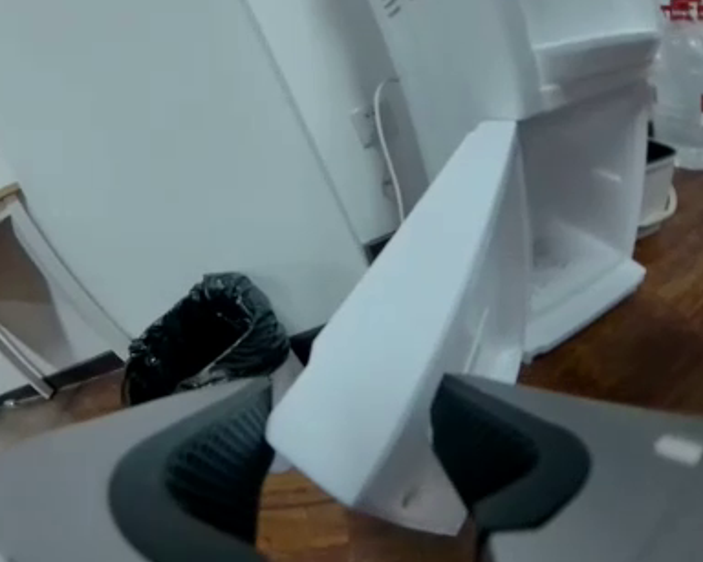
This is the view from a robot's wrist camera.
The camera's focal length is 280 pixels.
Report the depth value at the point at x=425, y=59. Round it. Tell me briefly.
I'd say 0.27 metres.
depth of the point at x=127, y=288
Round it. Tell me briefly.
Its depth is about 0.41 metres.
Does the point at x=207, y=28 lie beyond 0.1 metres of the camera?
Yes.
